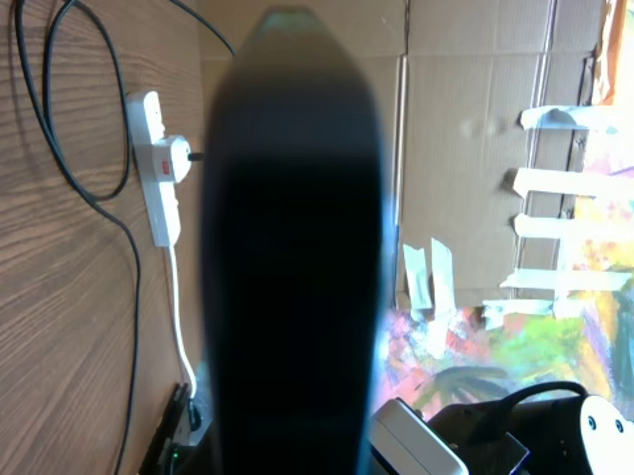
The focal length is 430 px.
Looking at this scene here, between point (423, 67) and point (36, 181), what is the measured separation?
2.746ft

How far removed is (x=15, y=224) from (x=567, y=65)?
42.32 inches

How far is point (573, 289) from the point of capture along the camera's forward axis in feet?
3.777

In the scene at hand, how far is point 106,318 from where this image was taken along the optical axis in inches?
16.91

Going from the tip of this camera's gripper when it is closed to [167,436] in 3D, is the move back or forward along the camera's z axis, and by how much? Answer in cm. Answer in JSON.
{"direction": "back", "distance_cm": 3.4}

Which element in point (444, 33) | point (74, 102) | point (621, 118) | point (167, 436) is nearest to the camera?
point (167, 436)

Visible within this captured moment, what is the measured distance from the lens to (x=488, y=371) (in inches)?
48.28

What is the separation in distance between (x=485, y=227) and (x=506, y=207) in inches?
2.63

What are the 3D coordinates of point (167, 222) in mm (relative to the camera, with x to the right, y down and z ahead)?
(-206, -21, 576)

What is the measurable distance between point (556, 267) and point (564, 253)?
3.8 centimetres

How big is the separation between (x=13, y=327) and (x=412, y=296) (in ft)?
3.172

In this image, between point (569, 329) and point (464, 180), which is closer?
point (464, 180)

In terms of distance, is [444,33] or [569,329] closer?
[444,33]

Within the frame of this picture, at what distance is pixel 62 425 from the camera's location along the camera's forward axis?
1.116 feet

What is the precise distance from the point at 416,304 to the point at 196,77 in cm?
76.5

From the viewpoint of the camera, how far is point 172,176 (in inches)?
20.57

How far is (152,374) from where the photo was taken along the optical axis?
0.562 meters

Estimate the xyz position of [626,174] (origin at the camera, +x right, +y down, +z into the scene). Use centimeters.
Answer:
(72.9, -14.8, 104.9)

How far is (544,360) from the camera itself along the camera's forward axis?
4.014ft

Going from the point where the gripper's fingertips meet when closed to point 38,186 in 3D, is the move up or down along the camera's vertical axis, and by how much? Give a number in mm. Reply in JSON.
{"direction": "up", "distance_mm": 73}

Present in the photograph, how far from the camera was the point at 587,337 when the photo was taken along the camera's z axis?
120.4 centimetres

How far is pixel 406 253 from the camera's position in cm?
108.6

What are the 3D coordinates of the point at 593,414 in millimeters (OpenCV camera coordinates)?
(143, 92, 228)

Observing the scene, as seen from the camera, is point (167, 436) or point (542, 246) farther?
point (542, 246)

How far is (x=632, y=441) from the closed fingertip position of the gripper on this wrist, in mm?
239

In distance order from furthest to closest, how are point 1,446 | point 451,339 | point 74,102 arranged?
point 451,339 > point 74,102 > point 1,446

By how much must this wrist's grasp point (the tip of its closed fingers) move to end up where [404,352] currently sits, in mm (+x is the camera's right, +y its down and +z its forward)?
(245, 282, 1095)
